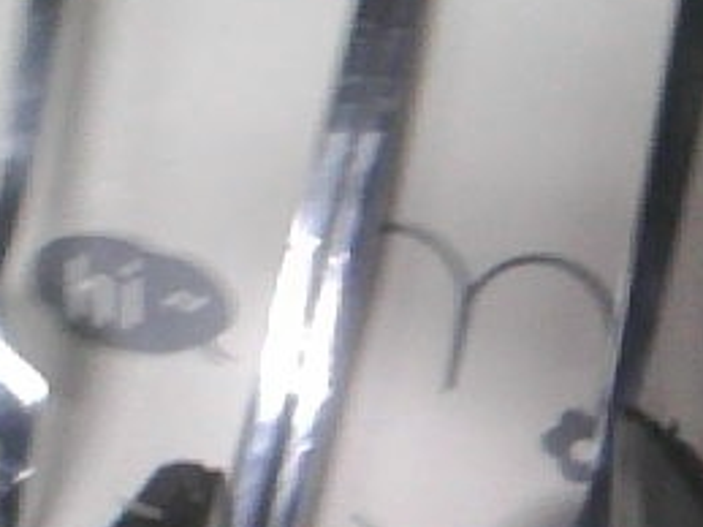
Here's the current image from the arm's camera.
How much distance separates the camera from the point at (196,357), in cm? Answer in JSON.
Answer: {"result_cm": 20.2}
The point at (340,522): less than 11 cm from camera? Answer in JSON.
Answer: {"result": false}
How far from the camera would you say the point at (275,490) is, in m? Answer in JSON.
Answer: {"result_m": 0.203}
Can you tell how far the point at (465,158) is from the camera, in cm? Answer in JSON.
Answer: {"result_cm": 18.7}
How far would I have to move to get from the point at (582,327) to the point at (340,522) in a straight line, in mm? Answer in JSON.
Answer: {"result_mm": 47}
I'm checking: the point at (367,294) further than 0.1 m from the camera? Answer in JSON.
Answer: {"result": true}
